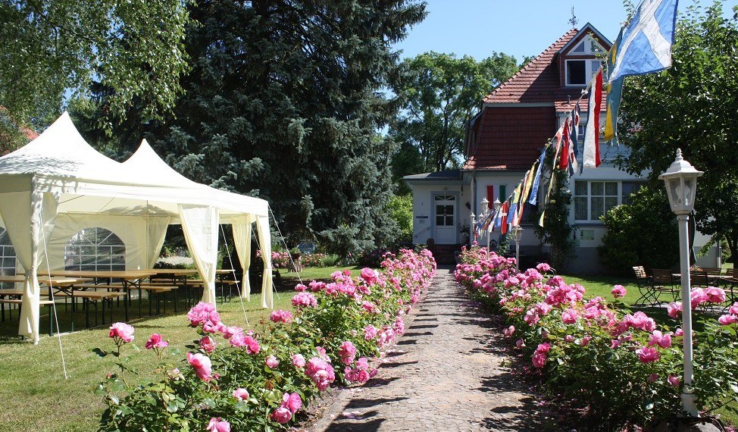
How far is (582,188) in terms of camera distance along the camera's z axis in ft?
70.3

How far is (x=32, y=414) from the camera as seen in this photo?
201 inches

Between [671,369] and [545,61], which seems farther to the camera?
[545,61]

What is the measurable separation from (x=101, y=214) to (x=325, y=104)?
22.2 ft

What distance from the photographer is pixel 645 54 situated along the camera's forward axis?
16.6ft

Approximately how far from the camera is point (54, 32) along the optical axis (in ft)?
35.3

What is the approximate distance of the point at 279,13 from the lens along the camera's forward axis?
1791 centimetres

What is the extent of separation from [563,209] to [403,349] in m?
14.3

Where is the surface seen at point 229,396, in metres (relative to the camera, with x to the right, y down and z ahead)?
(-0.85, 1.09, 3.58)

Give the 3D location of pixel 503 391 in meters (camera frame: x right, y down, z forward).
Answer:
(1.29, 1.68, 5.65)

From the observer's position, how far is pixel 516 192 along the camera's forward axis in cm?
1191

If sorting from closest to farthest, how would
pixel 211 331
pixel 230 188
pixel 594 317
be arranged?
pixel 211 331
pixel 594 317
pixel 230 188

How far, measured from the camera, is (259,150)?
53.8ft

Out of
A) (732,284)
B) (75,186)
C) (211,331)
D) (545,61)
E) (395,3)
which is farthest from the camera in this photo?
(545,61)

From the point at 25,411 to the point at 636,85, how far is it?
11.8 m

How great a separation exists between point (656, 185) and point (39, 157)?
11627mm

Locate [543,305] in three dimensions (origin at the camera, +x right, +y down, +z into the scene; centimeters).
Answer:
(179, 91, 605)

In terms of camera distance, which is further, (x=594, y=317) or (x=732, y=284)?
(x=732, y=284)

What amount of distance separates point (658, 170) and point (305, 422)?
9099 mm

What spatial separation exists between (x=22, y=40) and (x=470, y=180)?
749 inches

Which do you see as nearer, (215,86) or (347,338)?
(347,338)

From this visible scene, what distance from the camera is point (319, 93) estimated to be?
17.4 metres

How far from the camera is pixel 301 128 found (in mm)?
15523
